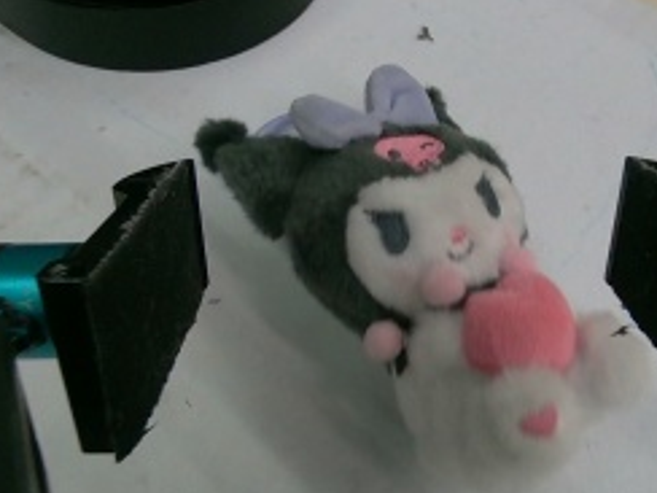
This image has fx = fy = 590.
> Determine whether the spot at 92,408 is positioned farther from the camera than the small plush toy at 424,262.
no
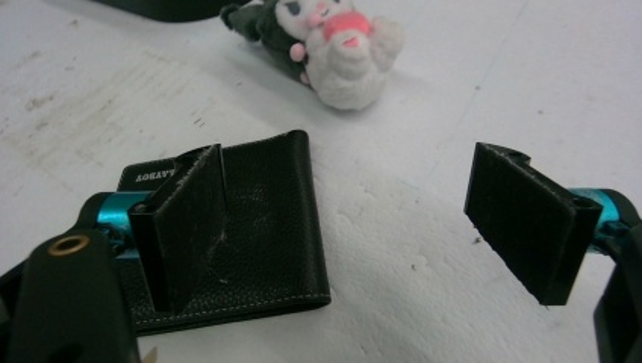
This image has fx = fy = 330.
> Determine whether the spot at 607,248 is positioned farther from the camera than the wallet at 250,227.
no
